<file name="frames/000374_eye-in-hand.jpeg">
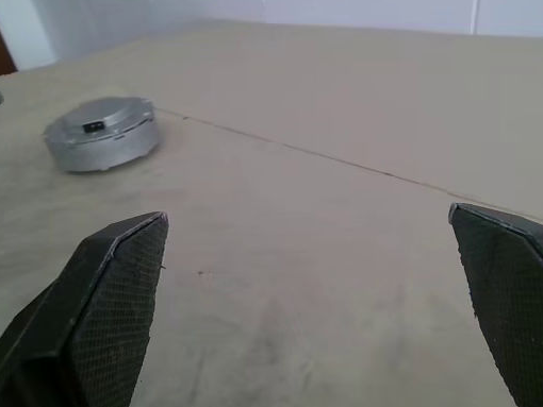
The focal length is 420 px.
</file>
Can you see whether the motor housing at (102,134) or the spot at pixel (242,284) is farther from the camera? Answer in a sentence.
The motor housing at (102,134) is the more distant one.
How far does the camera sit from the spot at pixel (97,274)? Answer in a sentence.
It's about 6.7 centimeters away.
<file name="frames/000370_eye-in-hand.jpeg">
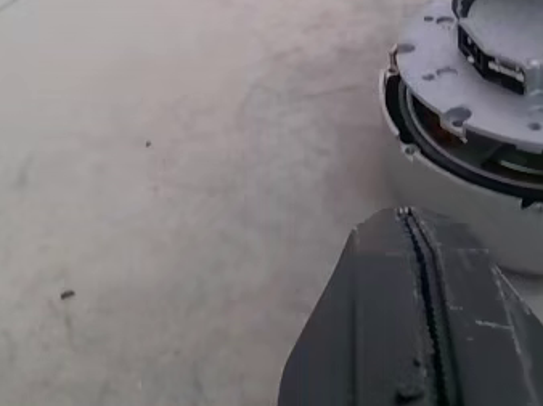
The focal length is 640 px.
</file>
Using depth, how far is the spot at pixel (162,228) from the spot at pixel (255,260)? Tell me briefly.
Roughly 2.8 centimeters in a straight line.
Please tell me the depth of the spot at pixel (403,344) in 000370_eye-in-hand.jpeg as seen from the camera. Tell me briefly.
6.3 centimeters from the camera.
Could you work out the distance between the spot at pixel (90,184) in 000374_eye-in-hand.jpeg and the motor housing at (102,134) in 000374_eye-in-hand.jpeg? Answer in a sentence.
They're about 4.1 centimeters apart.
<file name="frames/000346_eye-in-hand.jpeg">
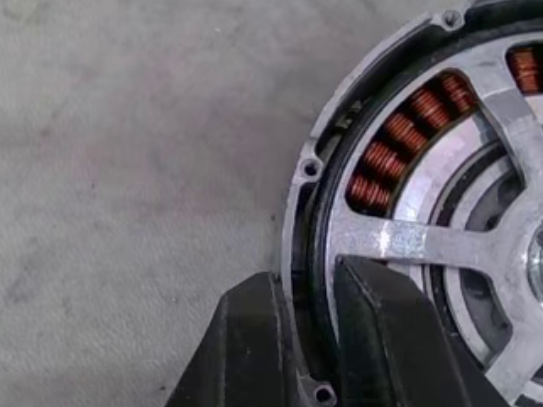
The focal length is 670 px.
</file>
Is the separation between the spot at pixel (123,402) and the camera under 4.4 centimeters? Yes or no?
No
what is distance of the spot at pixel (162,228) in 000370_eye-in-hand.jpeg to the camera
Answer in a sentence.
That's 16.6 centimeters.
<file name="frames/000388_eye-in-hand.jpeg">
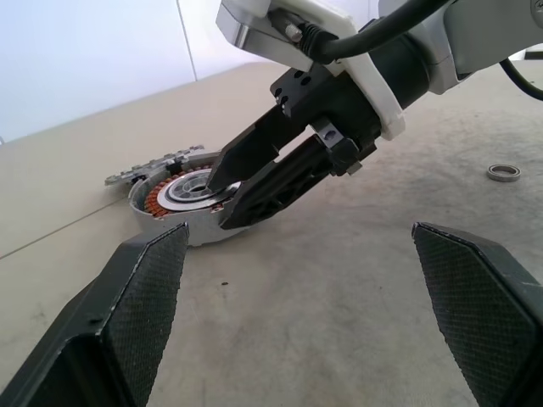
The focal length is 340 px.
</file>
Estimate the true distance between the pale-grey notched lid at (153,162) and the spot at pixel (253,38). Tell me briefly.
Just about 18.6 centimeters.
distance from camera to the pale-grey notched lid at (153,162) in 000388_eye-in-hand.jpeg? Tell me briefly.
Looks like 28.6 centimeters.
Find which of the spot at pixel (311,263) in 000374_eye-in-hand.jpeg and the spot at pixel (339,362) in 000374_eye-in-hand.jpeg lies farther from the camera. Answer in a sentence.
I'd go with the spot at pixel (311,263) in 000374_eye-in-hand.jpeg.
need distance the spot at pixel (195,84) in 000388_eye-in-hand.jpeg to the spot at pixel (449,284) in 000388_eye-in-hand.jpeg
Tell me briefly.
Straight line: 71.7 centimeters.
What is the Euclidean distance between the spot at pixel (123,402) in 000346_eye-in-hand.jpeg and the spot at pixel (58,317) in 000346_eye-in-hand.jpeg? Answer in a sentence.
I get 1.8 centimeters.
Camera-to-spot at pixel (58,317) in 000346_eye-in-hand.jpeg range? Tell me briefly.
10.9 centimeters, roughly.
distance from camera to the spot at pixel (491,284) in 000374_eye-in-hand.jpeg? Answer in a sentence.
It's roughly 8.2 centimeters from the lens.
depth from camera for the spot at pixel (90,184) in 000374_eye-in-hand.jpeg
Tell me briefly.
About 32.8 centimeters from the camera.
